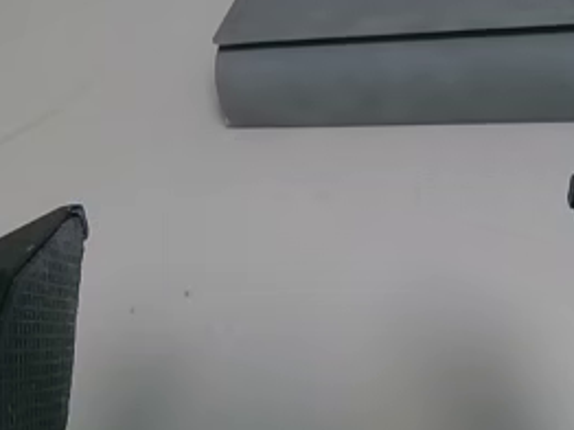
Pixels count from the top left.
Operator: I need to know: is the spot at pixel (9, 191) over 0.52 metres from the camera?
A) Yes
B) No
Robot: B) No
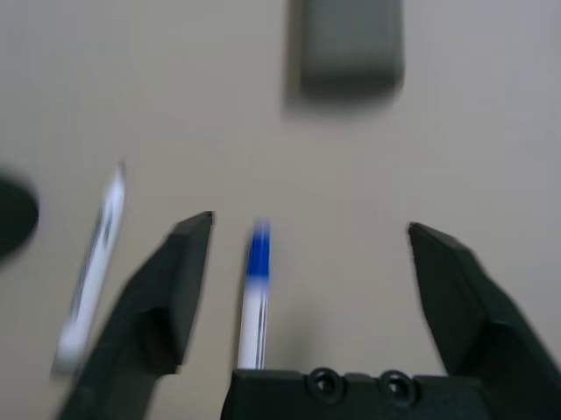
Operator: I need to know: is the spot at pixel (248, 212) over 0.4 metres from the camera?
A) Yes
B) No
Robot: B) No
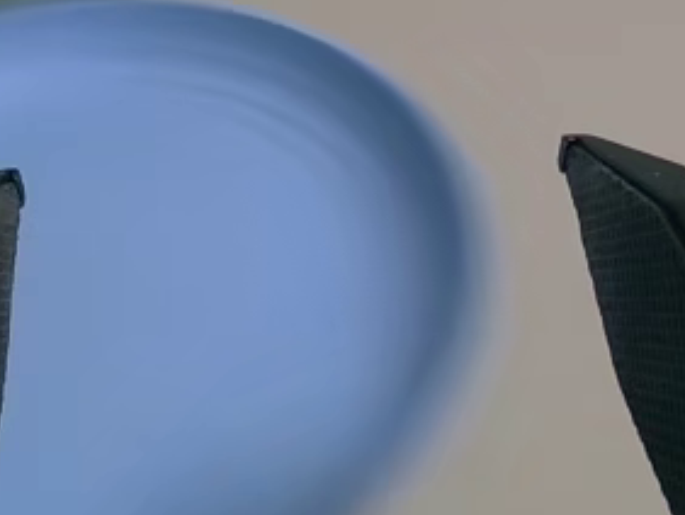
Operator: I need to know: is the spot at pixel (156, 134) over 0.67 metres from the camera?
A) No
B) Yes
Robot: A) No
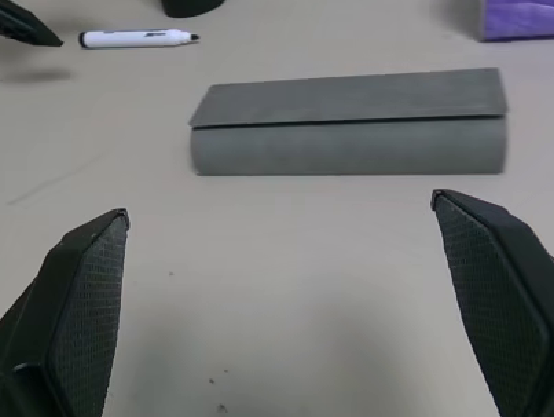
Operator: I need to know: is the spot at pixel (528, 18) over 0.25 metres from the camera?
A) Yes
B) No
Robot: A) Yes
